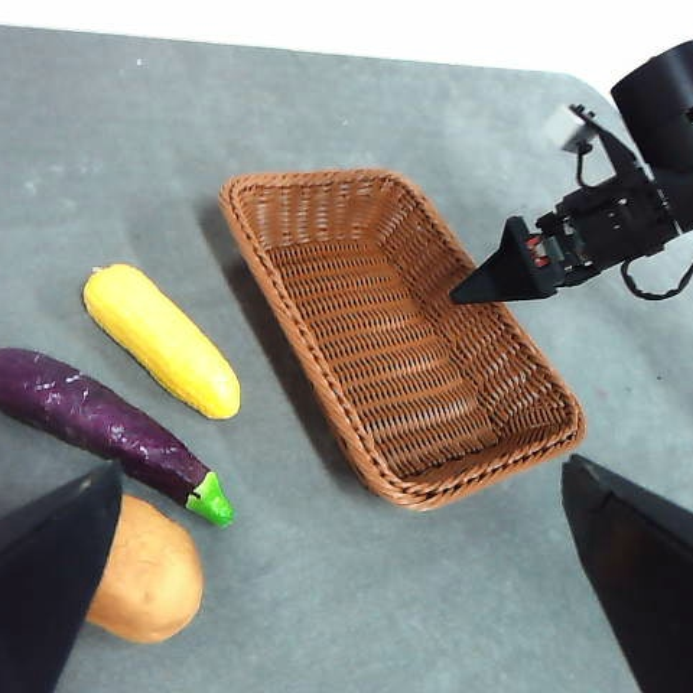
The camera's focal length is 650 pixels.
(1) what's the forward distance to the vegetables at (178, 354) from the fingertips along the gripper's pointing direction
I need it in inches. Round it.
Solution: About 11 in.
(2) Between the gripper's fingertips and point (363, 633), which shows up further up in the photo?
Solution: The gripper's fingertips.
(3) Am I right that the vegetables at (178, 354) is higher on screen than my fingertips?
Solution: Yes.
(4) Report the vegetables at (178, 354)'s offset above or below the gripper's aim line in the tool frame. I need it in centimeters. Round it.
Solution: Down 8 cm.
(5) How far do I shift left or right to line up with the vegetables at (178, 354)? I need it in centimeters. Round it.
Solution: Left 11 cm.
